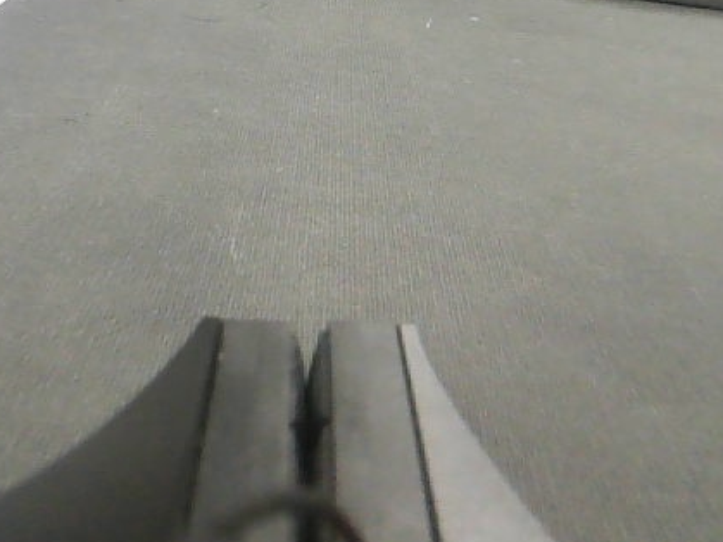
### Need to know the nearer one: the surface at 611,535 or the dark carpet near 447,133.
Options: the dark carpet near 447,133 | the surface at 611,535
the surface at 611,535

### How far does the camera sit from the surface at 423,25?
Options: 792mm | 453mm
792mm

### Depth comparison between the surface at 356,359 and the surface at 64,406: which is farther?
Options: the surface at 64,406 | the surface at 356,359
the surface at 64,406

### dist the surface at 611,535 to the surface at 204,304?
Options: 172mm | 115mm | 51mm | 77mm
172mm

